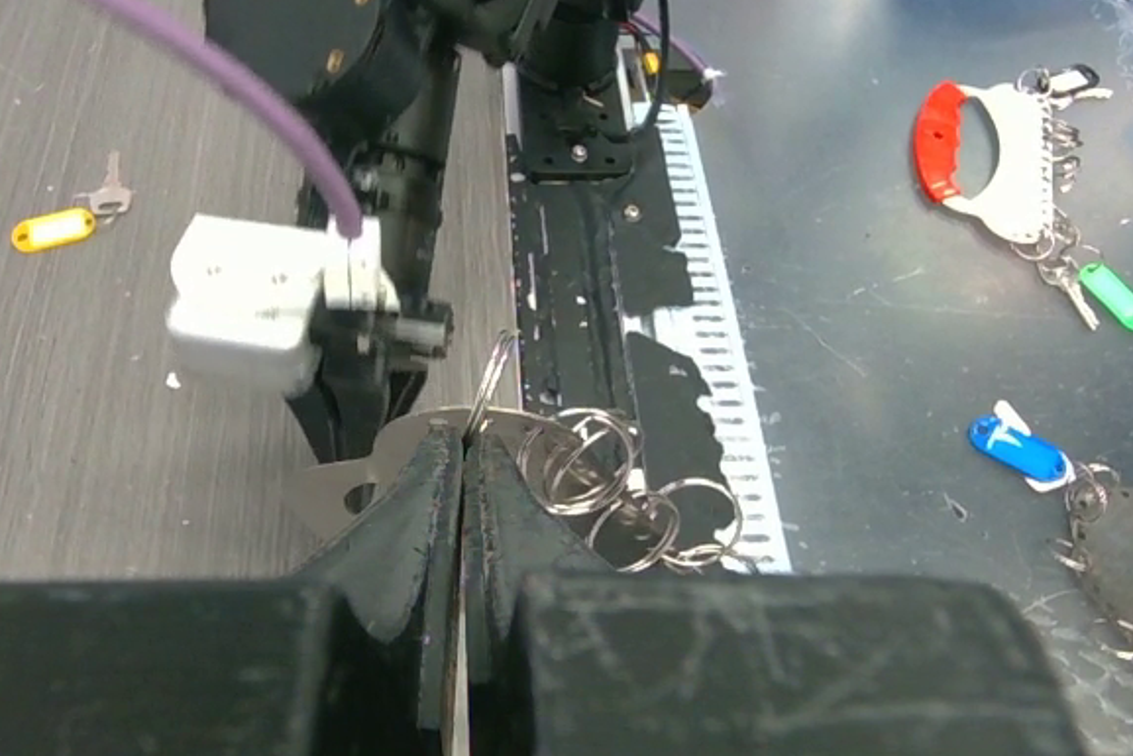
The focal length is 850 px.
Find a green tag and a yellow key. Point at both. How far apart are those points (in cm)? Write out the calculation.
Green tag: at (1100, 281), depth ~ 51.1 cm
Yellow key: at (42, 232), depth ~ 50.9 cm
Gap in the image plane ~ 64.2 cm
Depth gap = 51.1 - 50.9 = 0.2 cm
Total distance = sqrt(gap in the image plane**2 + depth gap**2) = sqrt(64.2**2 + 0.2**2) = 64.2 cm
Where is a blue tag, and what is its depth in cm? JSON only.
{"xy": [1025, 452], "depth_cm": 44.7}
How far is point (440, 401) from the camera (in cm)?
46.1
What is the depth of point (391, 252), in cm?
31.7
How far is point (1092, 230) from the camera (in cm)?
53.6
